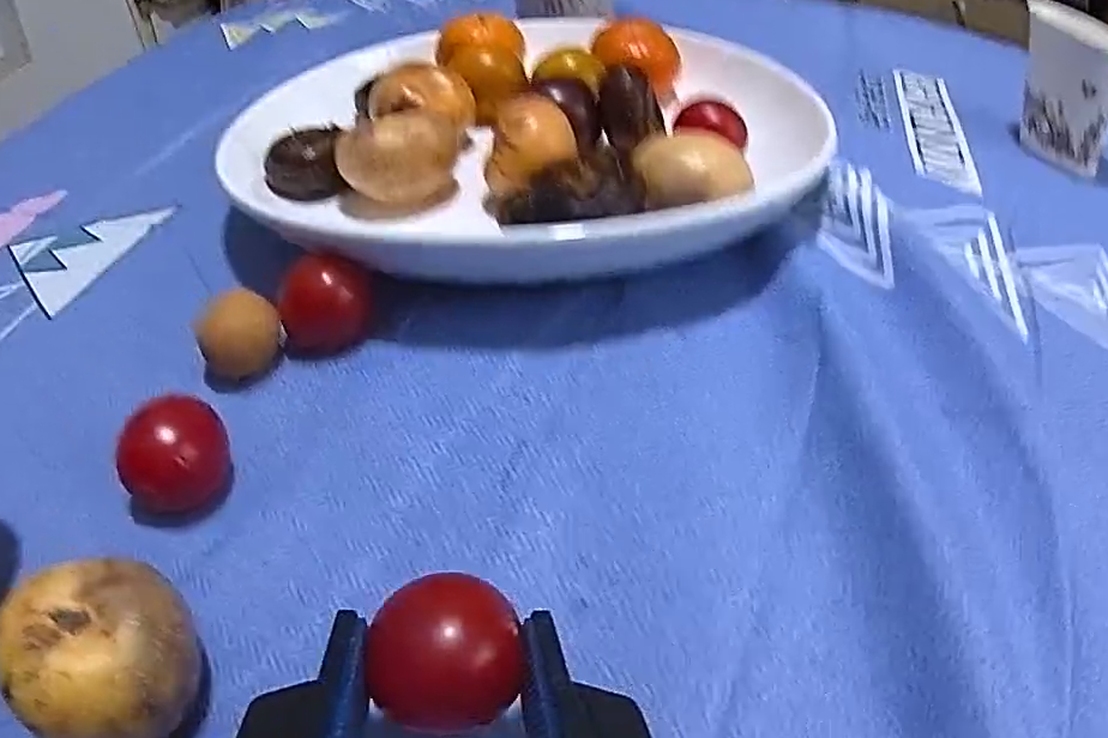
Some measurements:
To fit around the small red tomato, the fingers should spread 2.5cm.
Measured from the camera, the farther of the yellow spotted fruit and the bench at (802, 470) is the bench.
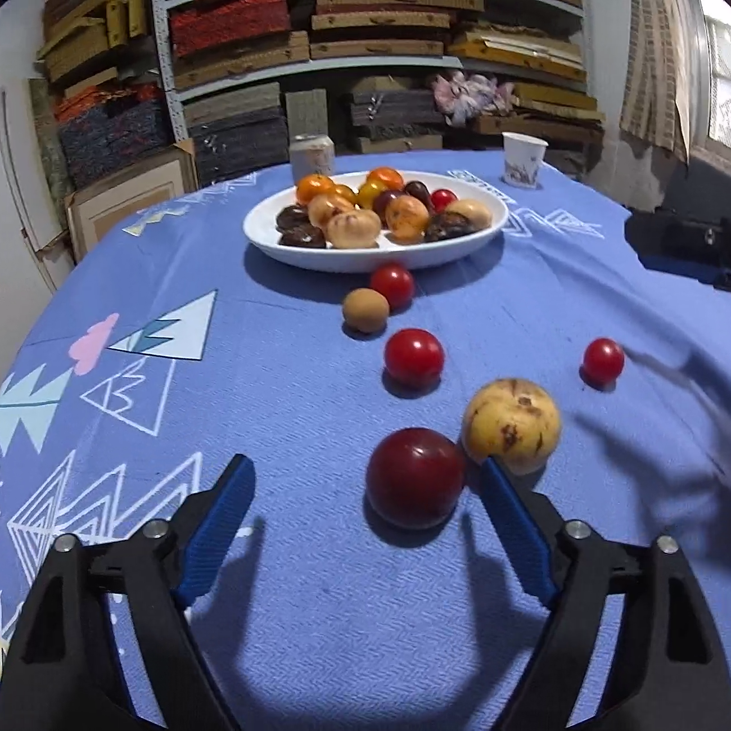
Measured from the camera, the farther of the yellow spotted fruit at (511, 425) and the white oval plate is the white oval plate.
